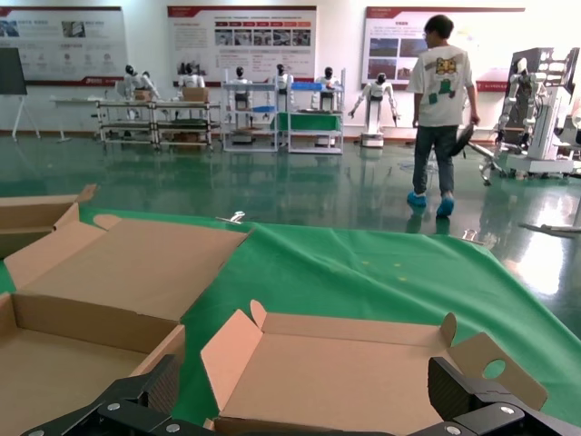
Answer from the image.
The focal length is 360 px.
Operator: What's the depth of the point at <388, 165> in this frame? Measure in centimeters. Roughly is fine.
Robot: 460 cm
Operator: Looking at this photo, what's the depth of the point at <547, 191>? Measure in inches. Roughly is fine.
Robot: 152 in
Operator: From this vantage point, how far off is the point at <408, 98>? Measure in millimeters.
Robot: 5321 mm
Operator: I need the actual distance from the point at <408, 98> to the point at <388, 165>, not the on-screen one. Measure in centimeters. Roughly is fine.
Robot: 143 cm
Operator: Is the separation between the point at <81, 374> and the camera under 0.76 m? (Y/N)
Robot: Y
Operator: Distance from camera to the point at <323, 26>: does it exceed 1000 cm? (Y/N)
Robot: N
